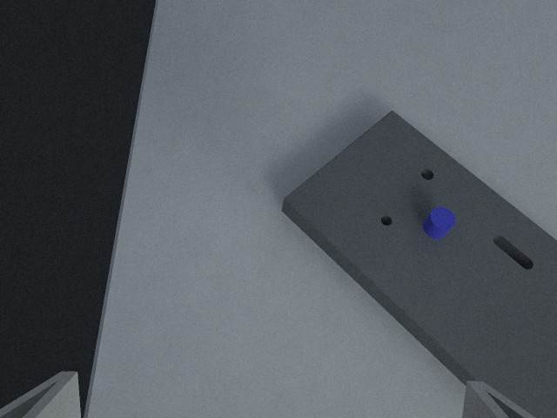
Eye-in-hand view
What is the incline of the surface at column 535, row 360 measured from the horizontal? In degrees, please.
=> 0
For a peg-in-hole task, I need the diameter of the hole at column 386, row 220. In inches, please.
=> 0.2
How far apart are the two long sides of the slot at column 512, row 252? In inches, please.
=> 0.2
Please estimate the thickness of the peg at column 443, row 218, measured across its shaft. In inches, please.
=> 0.4
